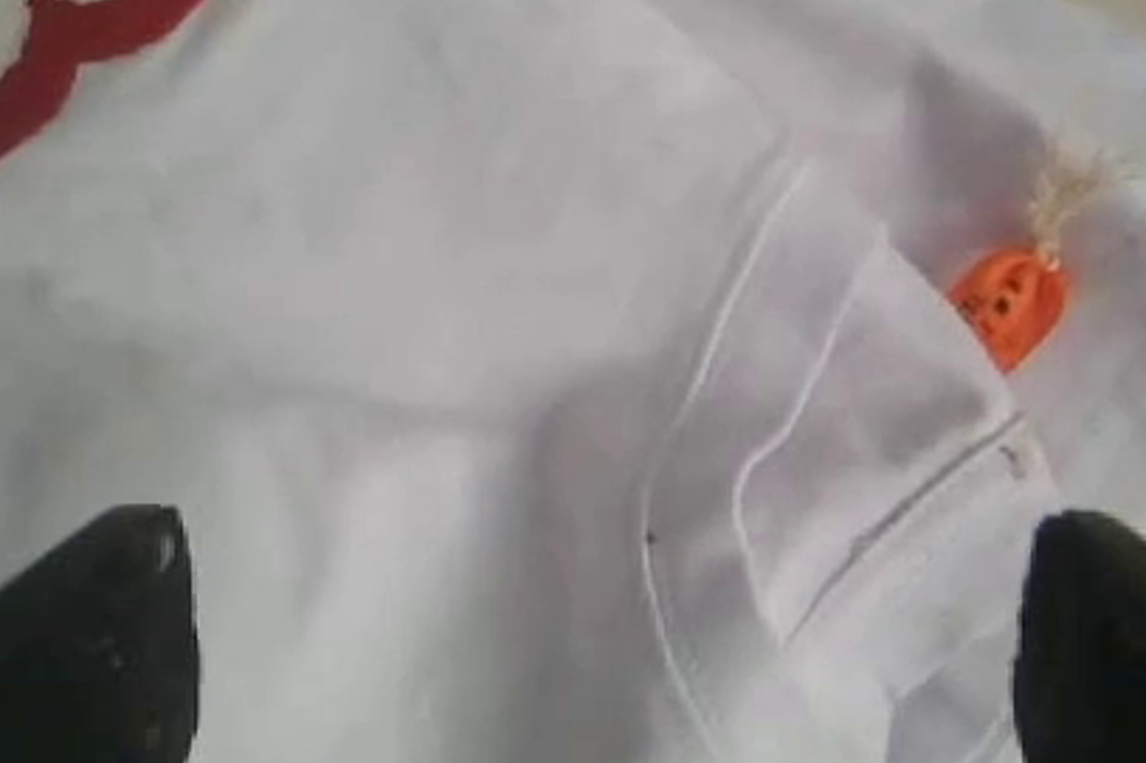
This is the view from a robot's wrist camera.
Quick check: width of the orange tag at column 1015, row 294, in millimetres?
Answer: 19
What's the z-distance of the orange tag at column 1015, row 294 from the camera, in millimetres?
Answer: 249
